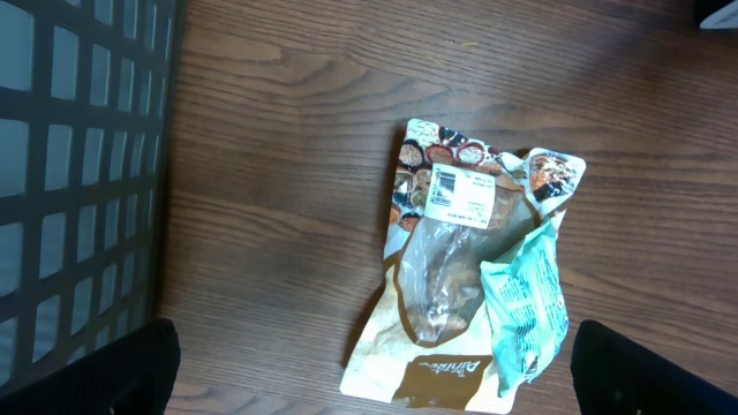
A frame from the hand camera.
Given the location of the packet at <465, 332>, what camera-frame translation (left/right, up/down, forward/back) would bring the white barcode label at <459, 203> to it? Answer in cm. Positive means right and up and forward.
[+0.9, -10.1, +1.8]
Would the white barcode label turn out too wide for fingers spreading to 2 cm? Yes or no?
yes
